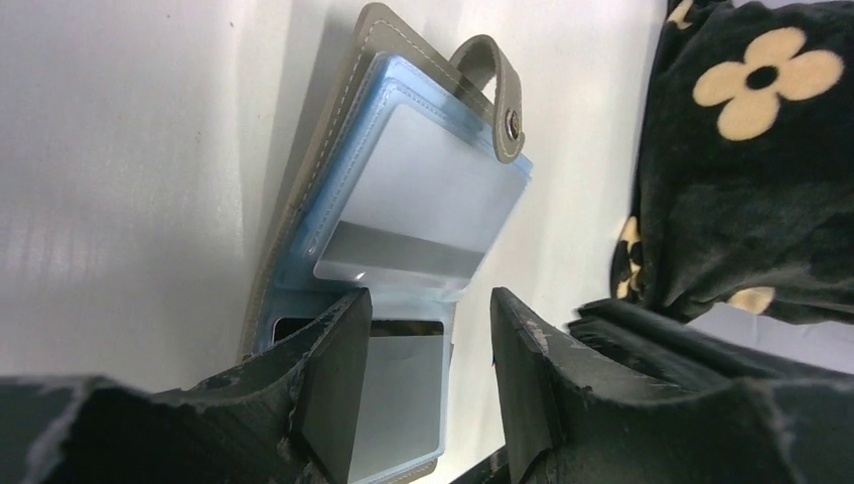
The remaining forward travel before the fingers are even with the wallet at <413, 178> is 1.7 centimeters.
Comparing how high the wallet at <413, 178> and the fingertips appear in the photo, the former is higher.
